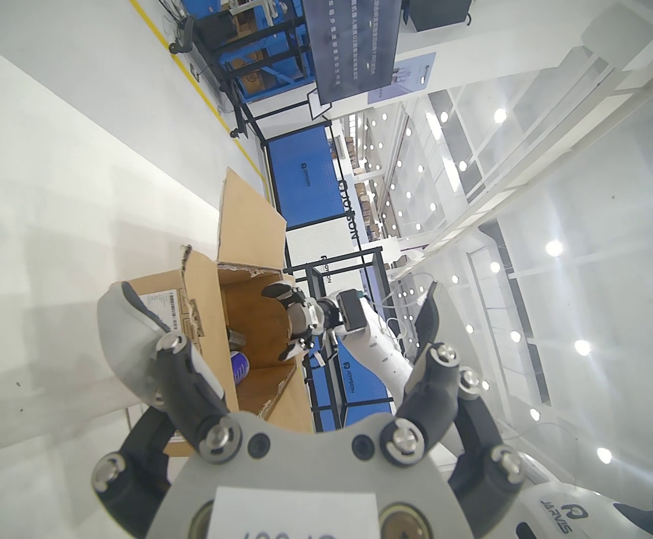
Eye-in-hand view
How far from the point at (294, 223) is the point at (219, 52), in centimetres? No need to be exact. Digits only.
201
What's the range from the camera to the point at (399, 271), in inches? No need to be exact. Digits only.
235
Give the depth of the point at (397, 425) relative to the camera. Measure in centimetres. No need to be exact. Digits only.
6
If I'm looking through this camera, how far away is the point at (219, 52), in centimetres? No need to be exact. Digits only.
210
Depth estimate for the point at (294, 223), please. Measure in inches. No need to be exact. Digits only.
140
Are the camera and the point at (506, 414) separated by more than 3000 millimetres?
Yes.
